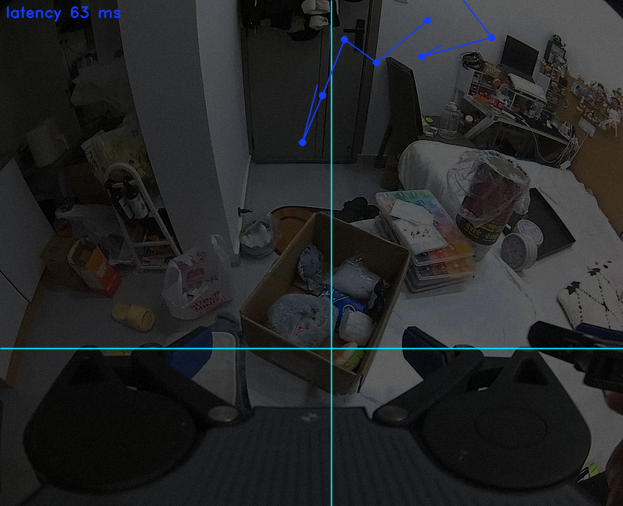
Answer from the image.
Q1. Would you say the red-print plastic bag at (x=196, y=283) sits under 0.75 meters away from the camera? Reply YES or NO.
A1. NO

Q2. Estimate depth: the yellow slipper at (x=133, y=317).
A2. From the lens, the yellow slipper at (x=133, y=317) is about 1.083 meters away.

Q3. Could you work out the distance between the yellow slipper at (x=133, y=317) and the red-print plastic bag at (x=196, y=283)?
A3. Taking depth into account, the yellow slipper at (x=133, y=317) and the red-print plastic bag at (x=196, y=283) are 0.385 meters apart.

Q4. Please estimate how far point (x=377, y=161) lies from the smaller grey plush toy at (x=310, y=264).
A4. The segment joining point (x=377, y=161) and the smaller grey plush toy at (x=310, y=264) has a length of 1.748 meters.

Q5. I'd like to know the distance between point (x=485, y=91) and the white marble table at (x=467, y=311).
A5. As the crow flies, point (x=485, y=91) to the white marble table at (x=467, y=311) is 1.764 meters.

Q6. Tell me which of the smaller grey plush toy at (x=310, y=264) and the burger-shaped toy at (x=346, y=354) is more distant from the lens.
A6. Between the smaller grey plush toy at (x=310, y=264) and the burger-shaped toy at (x=346, y=354), the object deeper in the scene is the smaller grey plush toy.

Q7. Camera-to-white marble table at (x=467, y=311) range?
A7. The white marble table at (x=467, y=311) appears at a camera distance of 0.447 meters.

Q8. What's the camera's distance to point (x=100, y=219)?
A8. The depth at point (x=100, y=219) is 1.114 meters.

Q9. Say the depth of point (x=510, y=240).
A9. In camera coordinates, point (x=510, y=240) has a depth of 0.831 meters.

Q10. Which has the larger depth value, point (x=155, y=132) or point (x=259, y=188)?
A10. Of point (x=155, y=132) and point (x=259, y=188), the camera is farther from point (x=259, y=188).

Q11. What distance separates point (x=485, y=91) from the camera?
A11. Point (x=485, y=91) lies at roughly 1.392 meters from the camera.

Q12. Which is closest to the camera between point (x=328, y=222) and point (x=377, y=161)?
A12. Of point (x=328, y=222) and point (x=377, y=161), the lower depth value goes to point (x=328, y=222).

